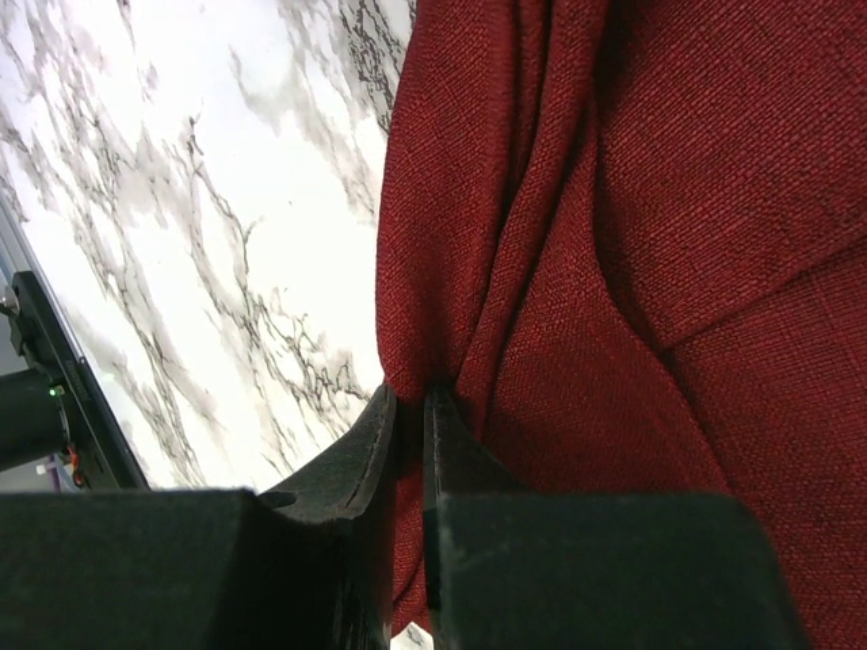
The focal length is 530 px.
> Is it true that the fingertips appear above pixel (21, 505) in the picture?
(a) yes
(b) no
a
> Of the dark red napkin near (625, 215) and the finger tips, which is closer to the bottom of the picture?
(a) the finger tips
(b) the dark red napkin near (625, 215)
a
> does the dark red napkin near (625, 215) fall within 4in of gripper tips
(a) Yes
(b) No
a
